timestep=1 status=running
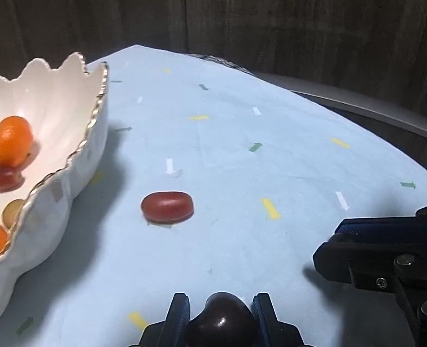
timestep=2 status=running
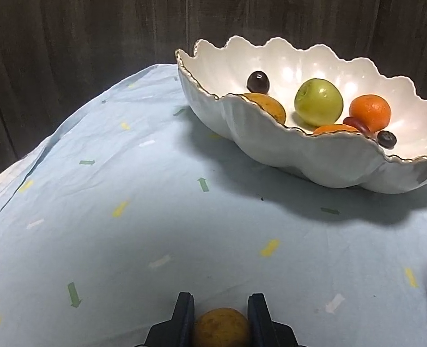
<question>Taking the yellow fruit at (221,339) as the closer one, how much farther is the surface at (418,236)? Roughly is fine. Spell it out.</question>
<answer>Seventy-one millimetres.</answer>
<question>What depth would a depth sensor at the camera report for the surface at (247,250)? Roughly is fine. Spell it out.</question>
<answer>One hundred forty-eight millimetres.</answer>
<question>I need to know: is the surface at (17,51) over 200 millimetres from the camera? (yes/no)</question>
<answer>Yes.</answer>
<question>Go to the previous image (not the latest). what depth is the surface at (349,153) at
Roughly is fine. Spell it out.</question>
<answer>One hundred ninety-six millimetres.</answer>
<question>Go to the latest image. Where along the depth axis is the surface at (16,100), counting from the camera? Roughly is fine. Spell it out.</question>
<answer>Four hundred thirty-one millimetres.</answer>
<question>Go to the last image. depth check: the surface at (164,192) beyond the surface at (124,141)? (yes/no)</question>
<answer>No.</answer>
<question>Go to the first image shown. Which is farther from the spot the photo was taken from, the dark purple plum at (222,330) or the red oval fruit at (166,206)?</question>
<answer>The red oval fruit.</answer>
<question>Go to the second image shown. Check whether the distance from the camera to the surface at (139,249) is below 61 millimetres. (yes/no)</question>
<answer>No.</answer>
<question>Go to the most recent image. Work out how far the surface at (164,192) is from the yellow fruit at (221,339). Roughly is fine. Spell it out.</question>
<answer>One hundred fourteen millimetres.</answer>
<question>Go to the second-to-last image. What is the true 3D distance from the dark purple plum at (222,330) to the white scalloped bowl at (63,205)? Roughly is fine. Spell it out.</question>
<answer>Eighty-seven millimetres.</answer>
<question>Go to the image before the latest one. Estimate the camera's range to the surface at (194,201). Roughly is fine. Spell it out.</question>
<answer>One hundred sixty-eight millimetres.</answer>
